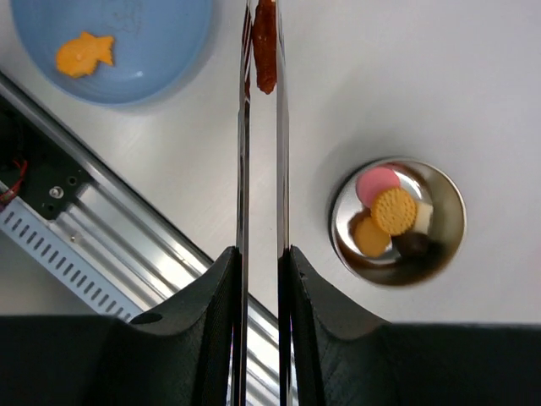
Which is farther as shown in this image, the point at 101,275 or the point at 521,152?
the point at 101,275

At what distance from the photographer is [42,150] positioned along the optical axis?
35.4cm

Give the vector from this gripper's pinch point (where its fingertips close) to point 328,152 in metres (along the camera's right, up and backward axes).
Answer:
(0.064, 0.076, -0.198)

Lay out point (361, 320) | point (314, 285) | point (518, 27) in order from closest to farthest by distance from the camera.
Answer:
point (361, 320), point (314, 285), point (518, 27)

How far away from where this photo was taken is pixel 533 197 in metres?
0.341

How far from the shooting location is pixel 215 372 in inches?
3.13

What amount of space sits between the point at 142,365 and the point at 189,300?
0.141 feet

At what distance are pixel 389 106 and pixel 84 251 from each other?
0.367 meters

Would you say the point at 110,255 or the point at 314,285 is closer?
the point at 314,285

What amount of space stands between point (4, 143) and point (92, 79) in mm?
107

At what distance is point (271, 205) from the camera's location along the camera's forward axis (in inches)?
14.03

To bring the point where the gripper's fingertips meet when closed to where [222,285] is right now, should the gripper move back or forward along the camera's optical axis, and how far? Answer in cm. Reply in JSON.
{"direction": "back", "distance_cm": 5.2}

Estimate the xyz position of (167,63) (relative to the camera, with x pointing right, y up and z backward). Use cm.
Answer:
(-10.6, 14.7, -34.0)

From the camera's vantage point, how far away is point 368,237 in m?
0.332

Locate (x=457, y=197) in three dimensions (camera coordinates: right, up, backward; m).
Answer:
(0.163, 0.007, -0.286)

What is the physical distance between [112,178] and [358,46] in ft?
0.978

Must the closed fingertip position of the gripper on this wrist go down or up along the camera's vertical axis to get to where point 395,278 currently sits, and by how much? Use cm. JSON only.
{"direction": "down", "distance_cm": 5.0}

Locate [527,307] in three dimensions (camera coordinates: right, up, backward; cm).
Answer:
(27.7, -11.0, -35.4)

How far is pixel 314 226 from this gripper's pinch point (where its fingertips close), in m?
0.213

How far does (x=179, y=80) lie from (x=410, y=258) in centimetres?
30.1

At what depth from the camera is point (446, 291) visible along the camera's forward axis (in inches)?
14.03

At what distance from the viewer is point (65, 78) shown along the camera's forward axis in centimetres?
33.8

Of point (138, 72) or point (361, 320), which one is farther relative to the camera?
point (138, 72)

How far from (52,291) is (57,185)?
4.95 inches

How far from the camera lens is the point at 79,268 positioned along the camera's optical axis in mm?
373

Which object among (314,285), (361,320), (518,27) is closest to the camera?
(361,320)

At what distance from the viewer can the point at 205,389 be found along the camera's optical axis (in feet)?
0.222
